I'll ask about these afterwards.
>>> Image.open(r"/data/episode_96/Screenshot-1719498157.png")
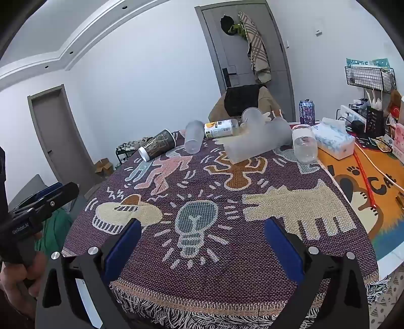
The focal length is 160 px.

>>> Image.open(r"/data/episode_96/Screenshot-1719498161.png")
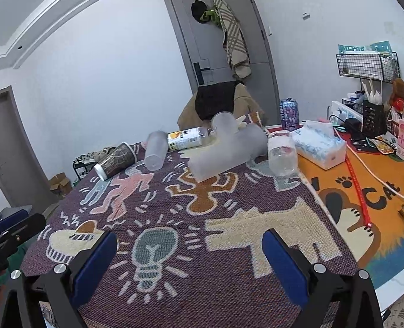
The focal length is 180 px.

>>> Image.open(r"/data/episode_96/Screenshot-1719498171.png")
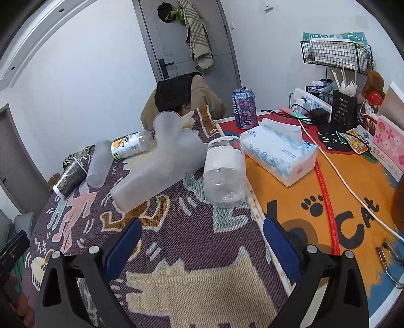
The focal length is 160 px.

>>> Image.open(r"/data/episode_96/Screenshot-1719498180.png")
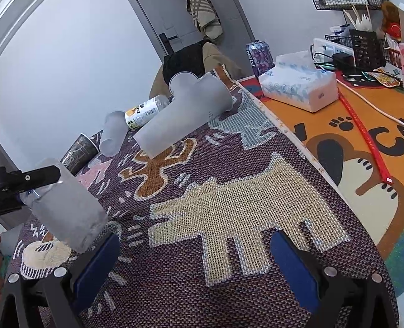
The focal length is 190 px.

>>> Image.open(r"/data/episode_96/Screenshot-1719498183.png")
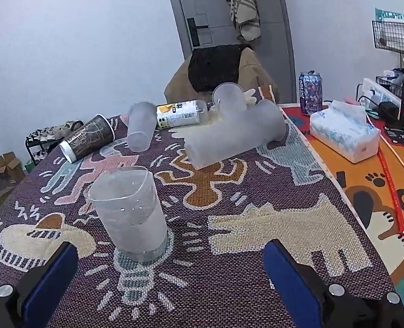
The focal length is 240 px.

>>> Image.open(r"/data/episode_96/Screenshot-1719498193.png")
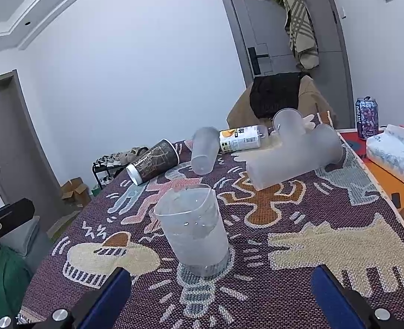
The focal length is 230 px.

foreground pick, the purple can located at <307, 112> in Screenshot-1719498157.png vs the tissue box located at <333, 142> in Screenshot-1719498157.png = the tissue box
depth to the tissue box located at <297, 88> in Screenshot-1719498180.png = 27cm
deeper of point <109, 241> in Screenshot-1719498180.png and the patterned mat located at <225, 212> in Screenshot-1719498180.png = the patterned mat located at <225, 212> in Screenshot-1719498180.png
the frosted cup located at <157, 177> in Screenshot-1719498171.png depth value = 26cm
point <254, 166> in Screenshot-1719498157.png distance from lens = 37cm
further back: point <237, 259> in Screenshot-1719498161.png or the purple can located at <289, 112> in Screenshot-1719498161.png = the purple can located at <289, 112> in Screenshot-1719498161.png
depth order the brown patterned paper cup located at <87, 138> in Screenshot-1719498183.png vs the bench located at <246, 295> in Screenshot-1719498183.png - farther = the brown patterned paper cup
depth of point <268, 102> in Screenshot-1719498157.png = 84cm
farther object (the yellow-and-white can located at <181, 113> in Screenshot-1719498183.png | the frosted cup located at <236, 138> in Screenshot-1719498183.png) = the yellow-and-white can
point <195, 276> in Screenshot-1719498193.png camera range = 27cm
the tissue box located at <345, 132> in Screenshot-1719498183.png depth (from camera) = 38cm
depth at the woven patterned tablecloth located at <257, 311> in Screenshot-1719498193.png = 20cm
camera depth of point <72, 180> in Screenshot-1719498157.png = 195cm
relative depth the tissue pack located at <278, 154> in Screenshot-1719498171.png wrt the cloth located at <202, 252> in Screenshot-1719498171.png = 5cm
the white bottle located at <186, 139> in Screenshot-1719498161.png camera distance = 60cm
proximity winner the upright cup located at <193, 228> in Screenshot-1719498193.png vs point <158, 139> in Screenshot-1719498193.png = the upright cup located at <193, 228> in Screenshot-1719498193.png
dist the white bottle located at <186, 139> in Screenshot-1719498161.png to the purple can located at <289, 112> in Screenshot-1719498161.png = 35cm
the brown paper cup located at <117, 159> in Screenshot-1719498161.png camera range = 56cm
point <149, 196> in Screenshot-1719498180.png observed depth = 26cm
